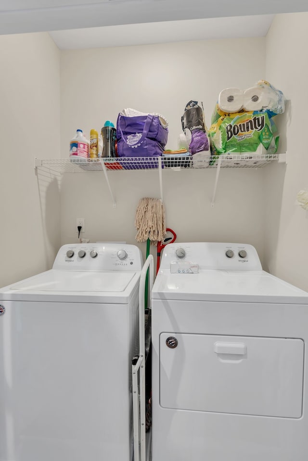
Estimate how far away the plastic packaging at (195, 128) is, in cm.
163.4
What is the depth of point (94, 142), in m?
1.760
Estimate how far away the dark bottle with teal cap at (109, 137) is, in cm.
171.8
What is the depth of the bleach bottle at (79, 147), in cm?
173.0
